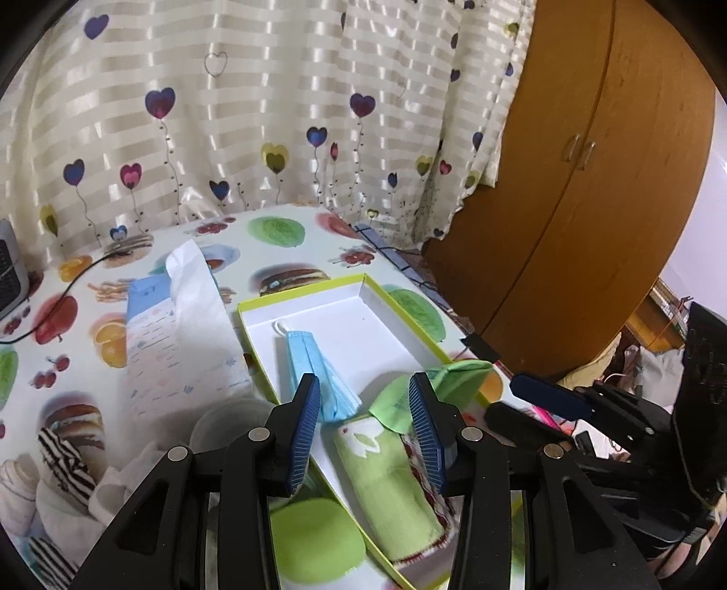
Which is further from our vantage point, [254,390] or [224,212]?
[224,212]

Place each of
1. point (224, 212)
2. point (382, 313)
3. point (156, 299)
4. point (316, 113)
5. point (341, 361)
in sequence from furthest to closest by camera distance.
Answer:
1. point (224, 212)
2. point (316, 113)
3. point (382, 313)
4. point (341, 361)
5. point (156, 299)

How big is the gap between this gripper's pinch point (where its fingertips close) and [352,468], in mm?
80

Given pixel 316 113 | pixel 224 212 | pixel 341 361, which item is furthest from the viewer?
pixel 224 212

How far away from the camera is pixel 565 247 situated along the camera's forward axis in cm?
68.3

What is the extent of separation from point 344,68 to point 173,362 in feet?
2.127

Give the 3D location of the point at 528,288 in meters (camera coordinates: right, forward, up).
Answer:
(0.559, 0.829, 0.067)

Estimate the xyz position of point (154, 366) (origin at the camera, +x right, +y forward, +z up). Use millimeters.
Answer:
(-133, 140, -37)

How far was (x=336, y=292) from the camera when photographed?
0.311 metres

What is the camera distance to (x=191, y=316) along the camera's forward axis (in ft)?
0.524

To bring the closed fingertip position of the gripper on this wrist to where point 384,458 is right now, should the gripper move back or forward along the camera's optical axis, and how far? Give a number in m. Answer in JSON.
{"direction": "forward", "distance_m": 0.039}

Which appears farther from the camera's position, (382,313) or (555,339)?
(555,339)

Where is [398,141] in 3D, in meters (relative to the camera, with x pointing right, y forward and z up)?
(0.099, 0.667, 0.458)

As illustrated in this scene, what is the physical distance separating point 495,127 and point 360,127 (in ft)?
1.451

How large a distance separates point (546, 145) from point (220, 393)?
97.1 cm

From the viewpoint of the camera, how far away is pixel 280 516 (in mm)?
108

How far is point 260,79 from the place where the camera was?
37.1 cm

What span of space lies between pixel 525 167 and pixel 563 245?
0.275m

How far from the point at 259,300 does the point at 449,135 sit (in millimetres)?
785

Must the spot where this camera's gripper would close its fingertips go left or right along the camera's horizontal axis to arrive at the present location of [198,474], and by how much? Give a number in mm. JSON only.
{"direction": "left", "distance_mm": 47}

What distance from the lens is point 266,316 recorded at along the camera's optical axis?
0.269 metres

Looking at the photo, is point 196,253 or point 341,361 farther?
point 341,361

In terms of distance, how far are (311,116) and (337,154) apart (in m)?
0.153

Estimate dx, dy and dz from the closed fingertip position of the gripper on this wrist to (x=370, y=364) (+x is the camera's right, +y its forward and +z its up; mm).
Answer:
(7, 138, -20)

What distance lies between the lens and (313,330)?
11.13 inches

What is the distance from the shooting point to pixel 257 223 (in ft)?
1.368

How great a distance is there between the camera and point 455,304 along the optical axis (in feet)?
3.546
